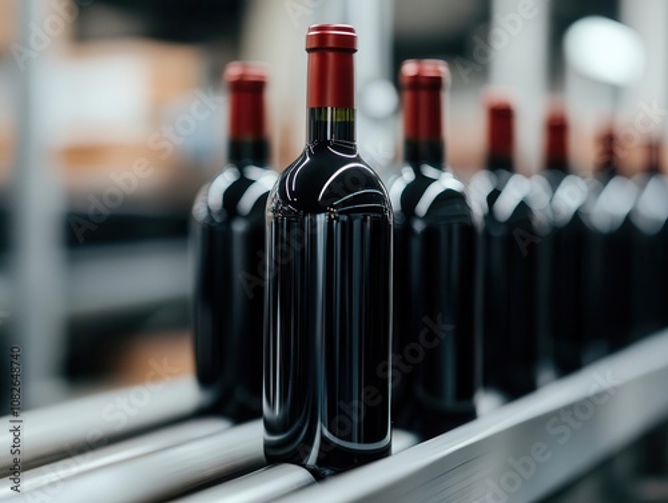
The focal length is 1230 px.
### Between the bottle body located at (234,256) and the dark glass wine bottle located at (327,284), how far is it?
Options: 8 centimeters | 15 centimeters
15 centimeters

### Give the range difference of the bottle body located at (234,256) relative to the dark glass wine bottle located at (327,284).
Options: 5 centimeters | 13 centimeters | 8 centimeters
13 centimeters

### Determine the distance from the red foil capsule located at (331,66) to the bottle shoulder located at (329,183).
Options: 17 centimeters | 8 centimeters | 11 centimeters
8 centimeters

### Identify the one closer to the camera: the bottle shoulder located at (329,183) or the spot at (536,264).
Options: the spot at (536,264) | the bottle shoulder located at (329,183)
the bottle shoulder located at (329,183)

